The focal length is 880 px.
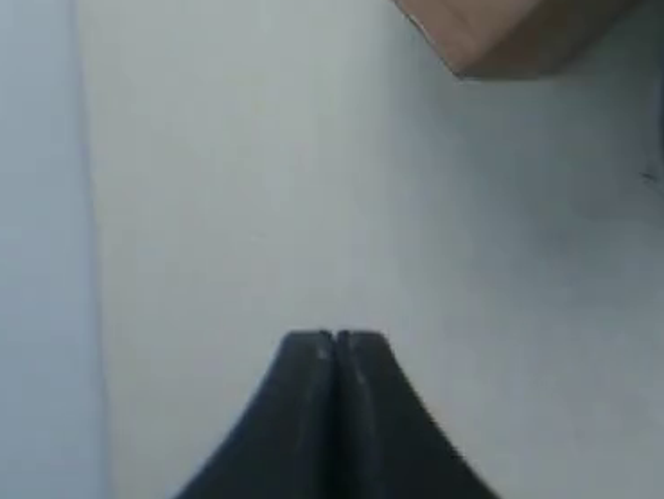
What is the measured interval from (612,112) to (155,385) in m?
0.36

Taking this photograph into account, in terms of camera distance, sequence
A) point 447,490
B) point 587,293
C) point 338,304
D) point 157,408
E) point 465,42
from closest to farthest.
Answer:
1. point 447,490
2. point 465,42
3. point 587,293
4. point 338,304
5. point 157,408

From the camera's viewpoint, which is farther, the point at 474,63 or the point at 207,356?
the point at 207,356

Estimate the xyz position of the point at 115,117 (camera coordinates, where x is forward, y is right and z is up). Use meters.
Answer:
(0.598, -0.148, 0.090)

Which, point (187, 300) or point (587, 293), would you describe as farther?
point (187, 300)

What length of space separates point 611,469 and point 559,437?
2.7cm

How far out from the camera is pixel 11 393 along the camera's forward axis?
0.56 meters

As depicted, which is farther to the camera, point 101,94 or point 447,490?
point 101,94

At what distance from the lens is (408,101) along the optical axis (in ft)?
1.51

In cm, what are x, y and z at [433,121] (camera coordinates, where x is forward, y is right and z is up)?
(45.4, 5.3, 6.7)

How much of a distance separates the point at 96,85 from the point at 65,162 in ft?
0.19

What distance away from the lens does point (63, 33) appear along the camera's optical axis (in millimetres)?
586

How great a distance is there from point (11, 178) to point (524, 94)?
0.33m

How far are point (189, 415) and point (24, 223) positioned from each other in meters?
0.17

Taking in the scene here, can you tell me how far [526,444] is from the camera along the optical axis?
45.8 cm

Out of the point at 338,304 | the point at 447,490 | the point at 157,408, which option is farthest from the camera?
the point at 157,408

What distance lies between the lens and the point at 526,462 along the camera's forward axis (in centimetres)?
46.0

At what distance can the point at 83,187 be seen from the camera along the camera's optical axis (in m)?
0.60

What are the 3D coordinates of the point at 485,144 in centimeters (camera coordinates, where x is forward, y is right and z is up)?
(43.9, 7.7, 5.3)

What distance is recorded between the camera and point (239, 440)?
89 millimetres

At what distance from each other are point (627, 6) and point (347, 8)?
0.513ft

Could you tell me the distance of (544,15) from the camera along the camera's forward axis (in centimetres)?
30.7

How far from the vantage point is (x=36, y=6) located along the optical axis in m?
0.57
